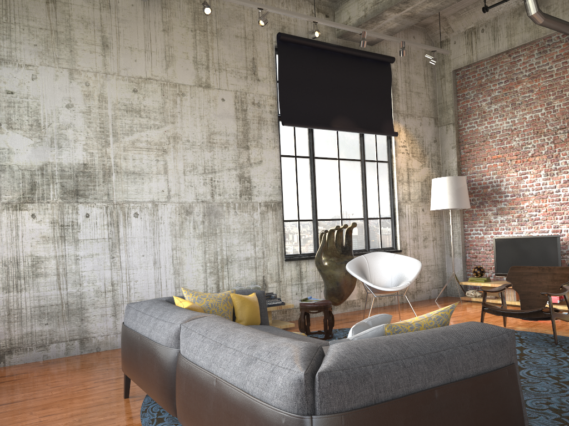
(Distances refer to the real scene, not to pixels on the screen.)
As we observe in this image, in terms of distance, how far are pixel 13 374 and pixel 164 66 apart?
4.24 meters

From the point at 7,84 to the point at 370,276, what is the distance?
520 centimetres

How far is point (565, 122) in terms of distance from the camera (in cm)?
778

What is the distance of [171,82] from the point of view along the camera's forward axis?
6771 mm

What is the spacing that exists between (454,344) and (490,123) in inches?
302

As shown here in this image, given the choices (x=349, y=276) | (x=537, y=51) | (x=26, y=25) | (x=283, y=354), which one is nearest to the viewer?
(x=283, y=354)

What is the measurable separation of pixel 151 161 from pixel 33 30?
2035 millimetres

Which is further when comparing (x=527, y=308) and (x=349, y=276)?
(x=349, y=276)

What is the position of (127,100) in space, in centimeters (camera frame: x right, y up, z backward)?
(-205, 168, -643)

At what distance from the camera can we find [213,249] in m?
7.01

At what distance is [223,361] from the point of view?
7.85 ft

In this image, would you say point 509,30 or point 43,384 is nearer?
point 43,384

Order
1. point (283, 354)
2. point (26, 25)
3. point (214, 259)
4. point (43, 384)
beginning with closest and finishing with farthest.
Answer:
point (283, 354) → point (43, 384) → point (26, 25) → point (214, 259)

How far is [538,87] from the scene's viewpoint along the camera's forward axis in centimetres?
813

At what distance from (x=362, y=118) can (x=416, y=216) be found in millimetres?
2139

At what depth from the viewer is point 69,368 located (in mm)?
5362

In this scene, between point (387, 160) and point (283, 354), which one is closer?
point (283, 354)

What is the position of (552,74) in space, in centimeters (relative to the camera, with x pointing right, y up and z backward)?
(431, 249, -793)

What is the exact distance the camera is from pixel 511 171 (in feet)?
28.2

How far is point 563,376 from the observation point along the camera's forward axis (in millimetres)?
4237

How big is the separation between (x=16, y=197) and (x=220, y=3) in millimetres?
3971

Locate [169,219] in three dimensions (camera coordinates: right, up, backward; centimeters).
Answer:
(-156, 12, -668)

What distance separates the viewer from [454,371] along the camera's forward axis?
7.03 ft
